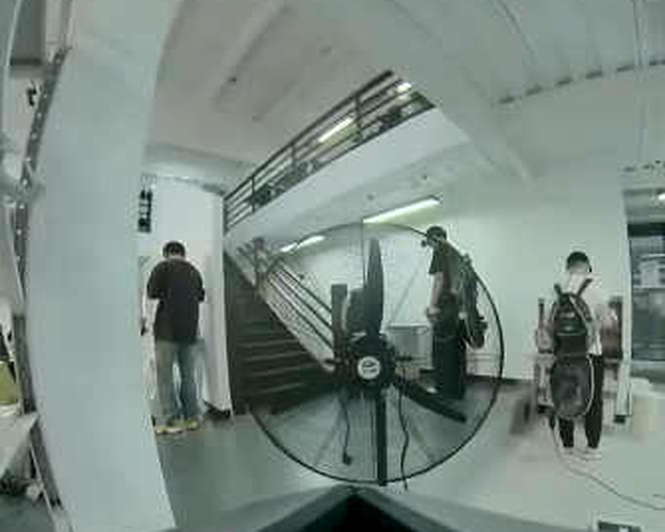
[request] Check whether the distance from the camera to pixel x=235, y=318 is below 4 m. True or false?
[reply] true
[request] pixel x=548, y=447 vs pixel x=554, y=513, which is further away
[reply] pixel x=548, y=447
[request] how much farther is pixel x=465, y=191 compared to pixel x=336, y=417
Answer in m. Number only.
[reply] 2.67
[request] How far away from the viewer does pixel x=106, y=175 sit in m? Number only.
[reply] 0.56
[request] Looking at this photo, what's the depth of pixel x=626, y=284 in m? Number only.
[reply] 2.26
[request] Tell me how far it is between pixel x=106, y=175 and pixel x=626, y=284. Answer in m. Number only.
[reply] 3.80
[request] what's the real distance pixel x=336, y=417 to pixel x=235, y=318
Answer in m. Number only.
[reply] 1.96
